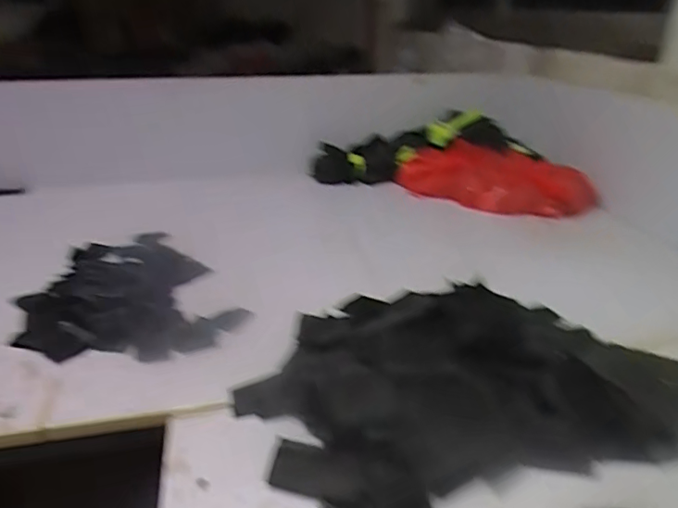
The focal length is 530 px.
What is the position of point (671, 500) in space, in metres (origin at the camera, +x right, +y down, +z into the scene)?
(0.310, 0.229, 0.490)

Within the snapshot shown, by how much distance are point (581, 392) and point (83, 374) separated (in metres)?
0.57

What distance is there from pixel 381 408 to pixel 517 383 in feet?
0.51

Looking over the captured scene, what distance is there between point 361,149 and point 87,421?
1.05 m

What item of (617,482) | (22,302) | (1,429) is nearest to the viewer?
(617,482)

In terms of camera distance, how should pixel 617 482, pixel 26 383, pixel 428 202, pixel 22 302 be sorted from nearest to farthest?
pixel 617 482, pixel 26 383, pixel 22 302, pixel 428 202

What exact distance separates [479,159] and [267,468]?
2.993 ft

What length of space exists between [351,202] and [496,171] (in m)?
0.37

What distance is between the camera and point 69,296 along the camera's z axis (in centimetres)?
76.8

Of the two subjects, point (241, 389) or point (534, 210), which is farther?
point (534, 210)

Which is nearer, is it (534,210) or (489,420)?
(489,420)

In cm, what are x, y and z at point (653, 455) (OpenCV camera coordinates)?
(30.3, 19.4, 50.7)

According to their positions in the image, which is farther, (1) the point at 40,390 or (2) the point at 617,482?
(1) the point at 40,390

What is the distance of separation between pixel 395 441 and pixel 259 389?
0.19 meters

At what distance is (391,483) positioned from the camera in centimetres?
46.2

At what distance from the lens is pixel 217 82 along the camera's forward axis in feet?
4.40

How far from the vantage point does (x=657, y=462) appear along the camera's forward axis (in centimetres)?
50.5

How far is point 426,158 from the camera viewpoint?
127.5 cm

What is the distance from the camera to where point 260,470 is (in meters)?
0.49

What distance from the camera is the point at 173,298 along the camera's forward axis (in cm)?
81.4

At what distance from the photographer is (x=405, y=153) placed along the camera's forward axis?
1.40 meters

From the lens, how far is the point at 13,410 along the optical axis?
1.910 ft

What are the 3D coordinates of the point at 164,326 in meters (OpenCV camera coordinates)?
(-0.244, 0.102, 0.736)
